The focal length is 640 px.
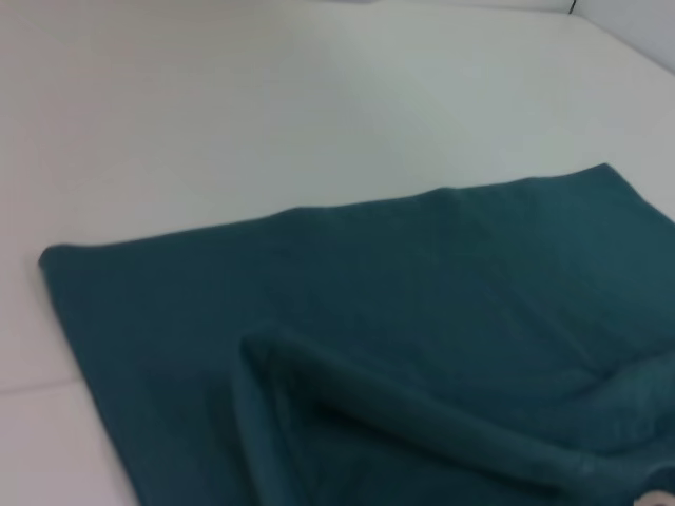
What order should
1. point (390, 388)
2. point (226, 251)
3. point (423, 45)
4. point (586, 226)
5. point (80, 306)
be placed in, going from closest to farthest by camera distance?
1. point (390, 388)
2. point (80, 306)
3. point (226, 251)
4. point (586, 226)
5. point (423, 45)

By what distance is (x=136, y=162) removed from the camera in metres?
0.484

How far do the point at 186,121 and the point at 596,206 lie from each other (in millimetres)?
368

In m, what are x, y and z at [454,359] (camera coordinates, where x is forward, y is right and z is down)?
(0.392, 0.075, 0.063)

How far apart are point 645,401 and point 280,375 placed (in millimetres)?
239

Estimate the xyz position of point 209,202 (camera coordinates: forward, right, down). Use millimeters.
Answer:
(465, -87, -39)

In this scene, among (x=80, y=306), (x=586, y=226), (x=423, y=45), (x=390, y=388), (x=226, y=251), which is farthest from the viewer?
(x=423, y=45)

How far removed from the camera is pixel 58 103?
1.719 ft

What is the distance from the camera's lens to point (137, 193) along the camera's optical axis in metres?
0.455

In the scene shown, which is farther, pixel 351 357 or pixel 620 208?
pixel 620 208

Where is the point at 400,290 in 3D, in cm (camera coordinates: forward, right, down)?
(43.4, 4.7, 2.3)

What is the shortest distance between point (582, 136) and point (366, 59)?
9.91 inches

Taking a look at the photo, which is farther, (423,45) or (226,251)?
(423,45)

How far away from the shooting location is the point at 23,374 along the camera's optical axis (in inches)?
12.73

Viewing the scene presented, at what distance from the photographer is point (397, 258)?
18.11 inches

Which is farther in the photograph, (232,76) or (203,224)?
(232,76)

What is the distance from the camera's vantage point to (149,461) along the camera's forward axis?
0.300 meters

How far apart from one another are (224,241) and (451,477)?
0.211 metres

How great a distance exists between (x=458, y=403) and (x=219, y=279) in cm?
16.2

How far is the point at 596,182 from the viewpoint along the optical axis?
2.021 feet

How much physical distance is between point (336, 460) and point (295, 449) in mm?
22

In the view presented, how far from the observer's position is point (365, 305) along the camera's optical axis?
0.414 m

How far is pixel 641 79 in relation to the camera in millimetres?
882
